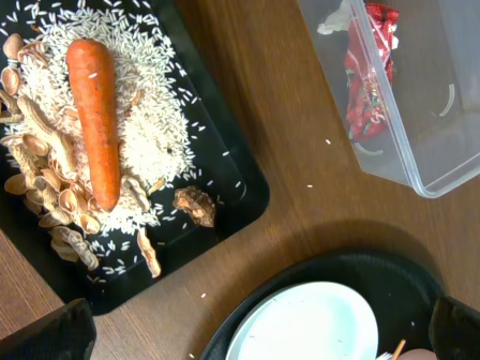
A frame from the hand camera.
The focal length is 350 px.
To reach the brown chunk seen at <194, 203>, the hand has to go left.
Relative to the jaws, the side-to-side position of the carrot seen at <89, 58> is 12.7 cm left.
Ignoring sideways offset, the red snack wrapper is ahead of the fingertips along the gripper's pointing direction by 24.0 cm.
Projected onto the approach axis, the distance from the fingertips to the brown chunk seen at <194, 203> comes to 20.1 cm.
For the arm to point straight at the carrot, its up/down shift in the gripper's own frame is 5.0 cm up.
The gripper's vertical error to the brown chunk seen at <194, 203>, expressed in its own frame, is 7.0 cm down.
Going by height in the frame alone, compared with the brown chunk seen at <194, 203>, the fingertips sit lower.
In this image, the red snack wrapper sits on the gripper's right.
